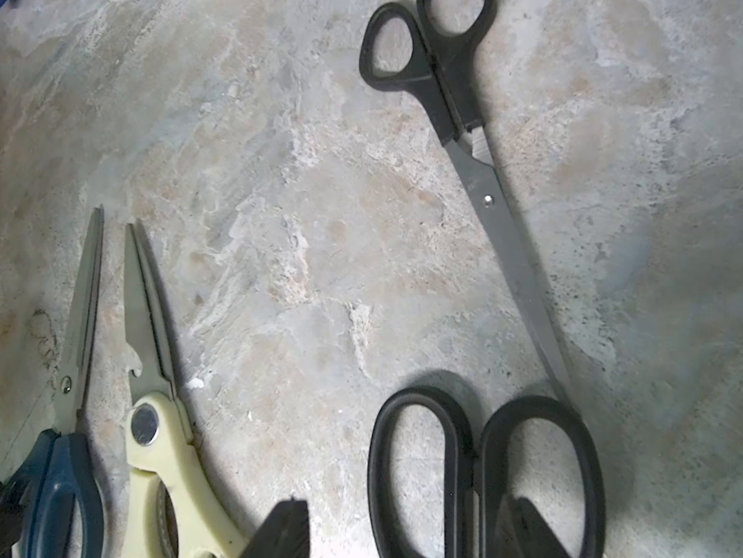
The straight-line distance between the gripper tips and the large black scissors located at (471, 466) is 5 cm.
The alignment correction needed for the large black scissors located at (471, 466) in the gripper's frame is 2 cm to the right and 3 cm down.
